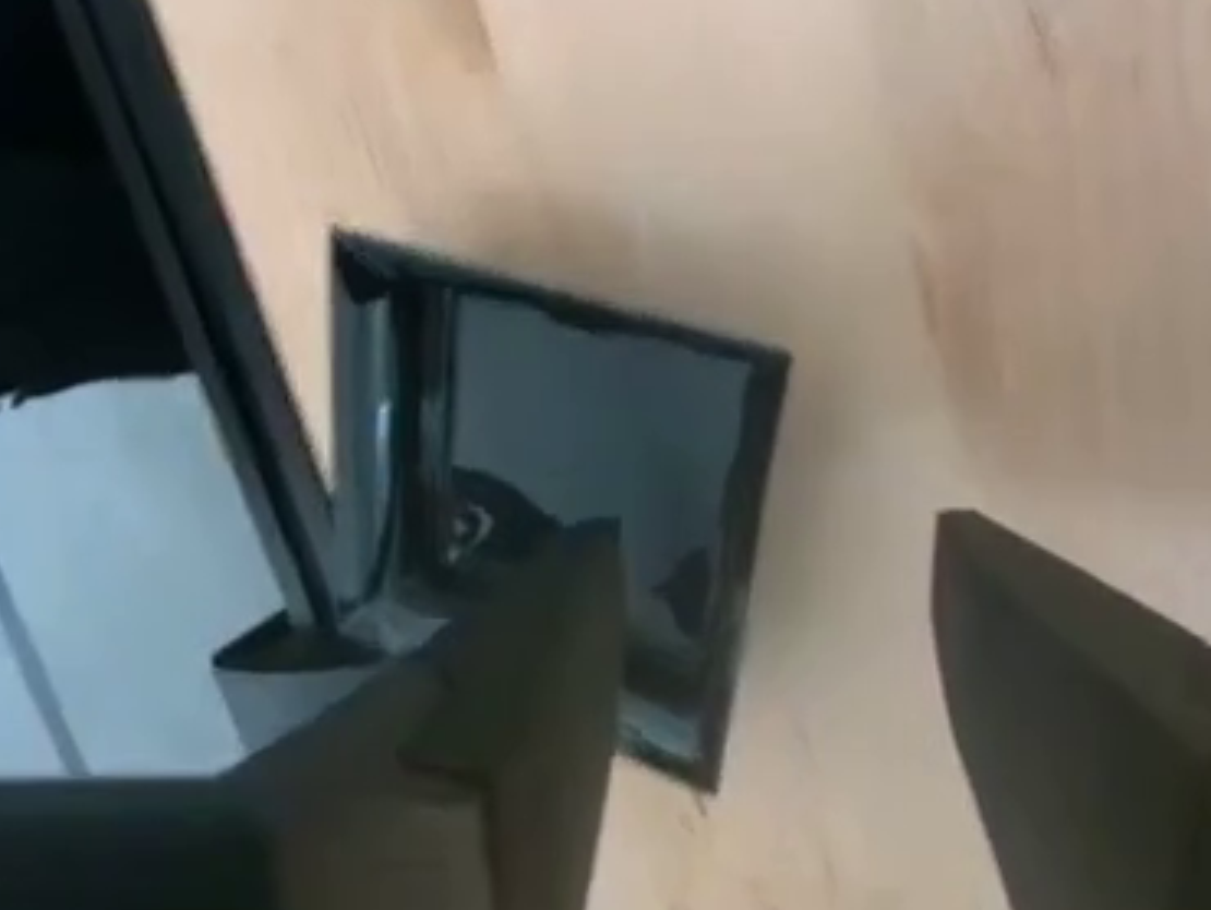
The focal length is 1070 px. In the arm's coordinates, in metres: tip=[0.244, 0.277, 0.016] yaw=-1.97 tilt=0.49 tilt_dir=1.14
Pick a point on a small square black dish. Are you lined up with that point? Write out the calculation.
Small square black dish: pixel (544, 414)
Spot straight below the gripper: (850, 486)
Error right in the image ≈ -0.039 m
Error up in the image ≈ 0.003 m
Image right, in the arm's axes = (cos(yaw), sin(yaw)) = (cos(-1.97), sin(-1.97)) = (-0.389, -0.921)
Image up, in the arm's axes = (-sin(yaw), cos(yaw)) = (0.921, -0.389)
Move = error right × image right + error up × image up = -0.039 × (-0.389, -0.921) + 0.003 × (0.921, -0.389) = (0.018, 0.035) m
New position = tip + move = (0.244, 0.277) + (0.018, 0.035) = (0.262, 0.312) m
Distance to move = √(0.018² + 0.035²) = 0.039 m
Lined up (within 0.02 m)? 0.039 ≥ 0.02, so no
